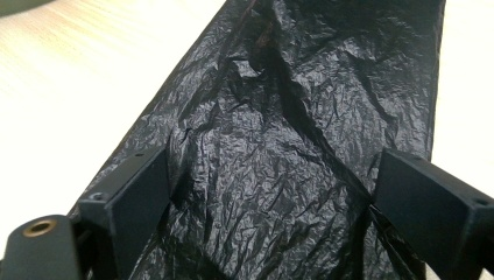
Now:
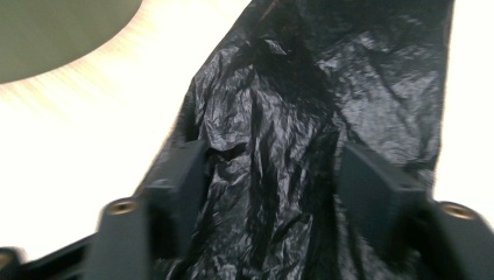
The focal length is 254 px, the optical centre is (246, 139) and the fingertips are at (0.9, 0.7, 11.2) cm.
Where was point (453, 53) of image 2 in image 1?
[443, 66]
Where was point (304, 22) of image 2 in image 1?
[282, 29]
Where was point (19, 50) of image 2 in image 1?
out of view
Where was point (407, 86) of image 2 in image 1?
[396, 103]
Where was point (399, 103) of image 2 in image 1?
[387, 123]
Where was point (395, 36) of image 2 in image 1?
[384, 42]
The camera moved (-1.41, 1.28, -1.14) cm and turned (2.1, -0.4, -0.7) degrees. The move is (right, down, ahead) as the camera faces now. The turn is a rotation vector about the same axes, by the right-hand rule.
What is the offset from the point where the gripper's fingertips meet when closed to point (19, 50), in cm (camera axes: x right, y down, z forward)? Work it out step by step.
Match in image 1: out of view, so can't triangulate
Depth ≈ 12.6 cm
Right of the camera ≈ -11.4 cm
Down from the camera ≈ -4.5 cm
From the fingertips = (right, down, depth) - fingertips = (-11.4, -4.5, 12.6) - (0.9, 0.7, 11.2) = (-12.3, -5.2, 1.4) cm
Between the fingers? no
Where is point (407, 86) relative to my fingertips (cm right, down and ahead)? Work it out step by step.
Match in image 1: (396, 103)
Lens distortion: small
Corrected for the turn = (396, 103) rotated by (-2.1, 0.4, 0.7) degrees = (398, 114)
Parallax in y = 114 - 86 = 28 px
Pixels from centre = 114 - 139 = -25 px
Depth = (focal length · move down - pixels from centre · move ahead) / parallax = (254 · 1.28 - (-25) · (-1.14)) / 28 = (325.12 - 28.5) / 28 = 296.62 / 28 = 10.6 cm
Right of the camera = (x - centre x) · depth / focal length = (407 - 246) · 10.6 / 254 = 6.7 cm
Down from the camera = (y - centre y) · depth / focal length = (86 - 139) · 10.6 / 254 = -2.2 cm
From the fingertips = (right, down, depth) - fingertips = (6.7, -2.2, 10.6) - (0.9, 0.7, 11.2) = (5.8, -2.9, -0.6) cm
Between the fingers? no
